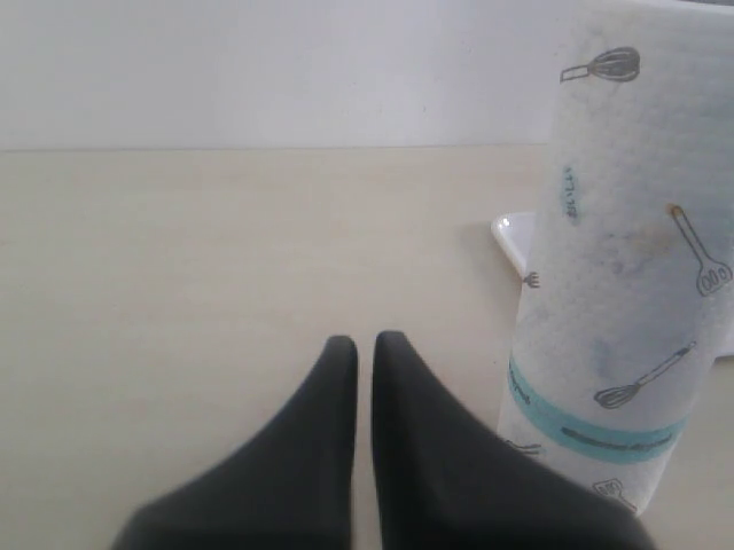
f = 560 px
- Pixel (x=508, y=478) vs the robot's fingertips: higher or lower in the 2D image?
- In the 2D image, pixel (x=508, y=478) appears lower than the robot's fingertips.
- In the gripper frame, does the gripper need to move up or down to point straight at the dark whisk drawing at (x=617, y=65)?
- Shift up.
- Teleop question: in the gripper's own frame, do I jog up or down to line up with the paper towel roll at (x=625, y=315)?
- You'd move down.
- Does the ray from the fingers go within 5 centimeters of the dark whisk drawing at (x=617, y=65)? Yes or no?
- No.
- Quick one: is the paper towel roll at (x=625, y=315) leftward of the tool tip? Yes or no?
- No.
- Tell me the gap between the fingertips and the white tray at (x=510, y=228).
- Looks like 41.1 centimeters.
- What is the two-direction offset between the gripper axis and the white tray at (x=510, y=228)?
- Move 12.9 centimeters right and 8.8 centimeters down.
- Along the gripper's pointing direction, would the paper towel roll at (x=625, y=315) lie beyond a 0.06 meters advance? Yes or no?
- Yes.
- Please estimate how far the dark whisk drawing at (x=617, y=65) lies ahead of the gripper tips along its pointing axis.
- About 8.1 centimeters along the axis.
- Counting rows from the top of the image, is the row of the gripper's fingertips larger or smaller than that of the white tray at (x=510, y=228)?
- The row number is larger for the gripper's fingertips.
